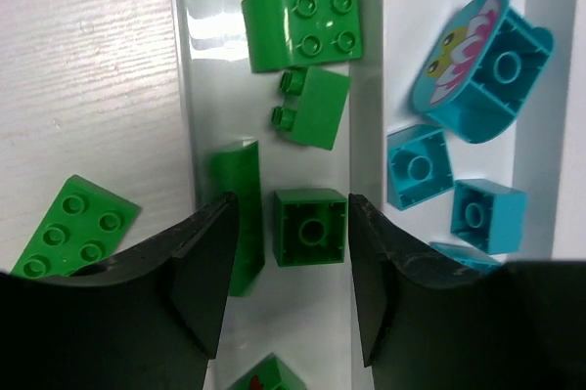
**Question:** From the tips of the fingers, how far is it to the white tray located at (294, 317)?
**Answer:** 8.9cm.

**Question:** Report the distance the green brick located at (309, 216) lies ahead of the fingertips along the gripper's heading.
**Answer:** 1.1cm.

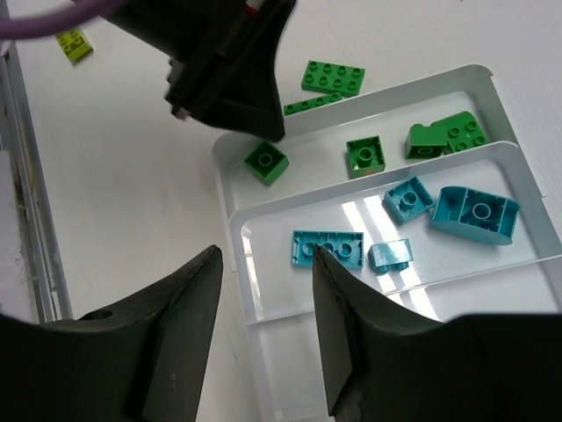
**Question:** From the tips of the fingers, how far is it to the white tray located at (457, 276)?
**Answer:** 22.9cm.

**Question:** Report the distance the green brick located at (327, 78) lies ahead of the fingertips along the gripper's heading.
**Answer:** 26.6cm.

